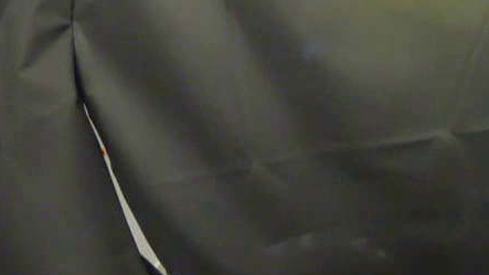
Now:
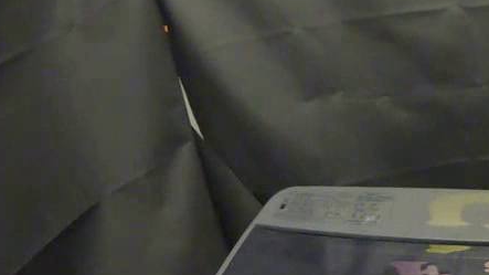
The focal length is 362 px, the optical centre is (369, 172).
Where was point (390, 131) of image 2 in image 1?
[367, 272]
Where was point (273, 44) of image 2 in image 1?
[228, 178]
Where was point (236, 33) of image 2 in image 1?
[184, 164]
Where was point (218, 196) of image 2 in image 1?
out of view
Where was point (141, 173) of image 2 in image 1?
out of view
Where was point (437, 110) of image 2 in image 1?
[421, 249]
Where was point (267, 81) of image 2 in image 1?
[225, 220]
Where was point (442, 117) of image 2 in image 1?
[426, 256]
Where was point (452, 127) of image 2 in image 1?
[437, 265]
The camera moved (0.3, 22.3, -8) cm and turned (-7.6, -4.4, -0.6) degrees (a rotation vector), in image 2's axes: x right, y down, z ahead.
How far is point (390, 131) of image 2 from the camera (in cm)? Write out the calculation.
Match in image 1: (367, 272)
Lens distortion: too large to triangulate
Depth by eye ≈ 75.4 cm
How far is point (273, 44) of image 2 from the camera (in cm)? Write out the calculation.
Match in image 1: (228, 178)
Lens distortion: too large to triangulate
Depth by eye ≈ 65.5 cm
